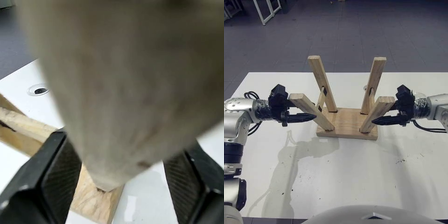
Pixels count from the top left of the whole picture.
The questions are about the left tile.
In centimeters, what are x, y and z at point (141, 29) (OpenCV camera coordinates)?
(0.7, -1.9, 3.3)

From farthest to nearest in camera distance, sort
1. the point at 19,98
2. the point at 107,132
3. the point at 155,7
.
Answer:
1. the point at 19,98
2. the point at 107,132
3. the point at 155,7

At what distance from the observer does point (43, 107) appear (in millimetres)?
364

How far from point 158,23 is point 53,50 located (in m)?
0.03

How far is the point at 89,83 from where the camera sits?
1.65 inches

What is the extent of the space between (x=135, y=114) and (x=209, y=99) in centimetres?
2.2

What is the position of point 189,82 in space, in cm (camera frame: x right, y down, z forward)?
(2.0, -0.8, 3.6)

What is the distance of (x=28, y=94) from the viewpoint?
1.328ft

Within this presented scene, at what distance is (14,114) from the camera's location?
0.465 ft

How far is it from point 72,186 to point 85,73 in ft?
0.20

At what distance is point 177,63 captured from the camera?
0.111 feet

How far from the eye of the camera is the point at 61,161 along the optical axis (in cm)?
6.5

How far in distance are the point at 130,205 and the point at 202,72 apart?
21.6 centimetres

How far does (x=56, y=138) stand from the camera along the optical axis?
7.3 centimetres

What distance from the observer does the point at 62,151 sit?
67mm

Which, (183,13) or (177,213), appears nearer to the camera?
(183,13)

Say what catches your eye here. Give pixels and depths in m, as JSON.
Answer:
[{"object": "small round disc", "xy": [38, 89], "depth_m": 0.422}]

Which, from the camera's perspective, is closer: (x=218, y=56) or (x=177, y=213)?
(x=218, y=56)
